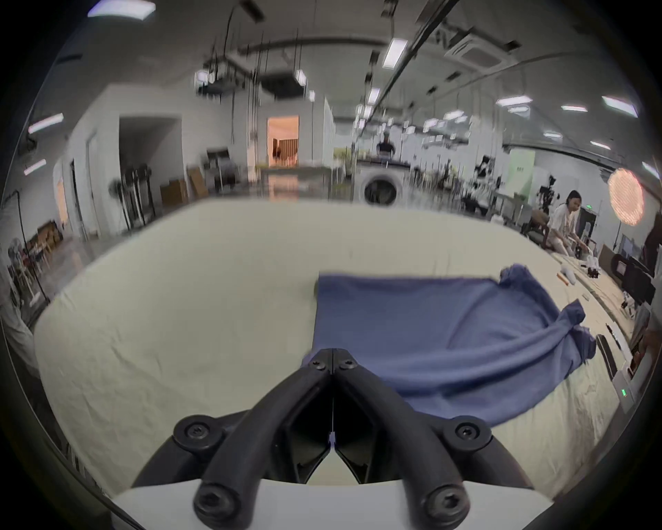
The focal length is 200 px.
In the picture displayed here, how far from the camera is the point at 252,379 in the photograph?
186 mm

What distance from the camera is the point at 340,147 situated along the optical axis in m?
6.722

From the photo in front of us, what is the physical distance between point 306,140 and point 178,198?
4.365 metres

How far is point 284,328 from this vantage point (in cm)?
25.6

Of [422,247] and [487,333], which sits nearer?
[487,333]

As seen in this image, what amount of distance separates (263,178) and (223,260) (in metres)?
1.788

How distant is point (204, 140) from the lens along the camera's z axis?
4.054 metres

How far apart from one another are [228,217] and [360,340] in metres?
0.702

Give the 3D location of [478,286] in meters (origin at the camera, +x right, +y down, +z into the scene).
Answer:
(0.308, 0.045, 0.334)

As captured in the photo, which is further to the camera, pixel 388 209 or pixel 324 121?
pixel 324 121

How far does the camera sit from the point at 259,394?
171mm

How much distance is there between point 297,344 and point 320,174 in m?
1.859

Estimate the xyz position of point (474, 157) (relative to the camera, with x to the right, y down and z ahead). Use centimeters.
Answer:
(491.7, -371.2, 487.4)

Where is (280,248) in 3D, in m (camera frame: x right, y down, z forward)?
(-0.124, -0.042, 0.464)

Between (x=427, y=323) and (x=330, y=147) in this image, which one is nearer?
(x=427, y=323)

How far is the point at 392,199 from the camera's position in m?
2.018

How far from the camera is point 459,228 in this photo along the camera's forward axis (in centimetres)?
71.2

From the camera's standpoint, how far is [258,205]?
0.849 m

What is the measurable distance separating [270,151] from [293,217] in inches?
265.47

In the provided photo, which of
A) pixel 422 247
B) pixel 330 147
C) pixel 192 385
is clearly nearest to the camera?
pixel 192 385

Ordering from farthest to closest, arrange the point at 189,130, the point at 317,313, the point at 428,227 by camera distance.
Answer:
1. the point at 189,130
2. the point at 428,227
3. the point at 317,313

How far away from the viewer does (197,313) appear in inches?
10.20

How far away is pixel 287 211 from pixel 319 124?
6.444 meters
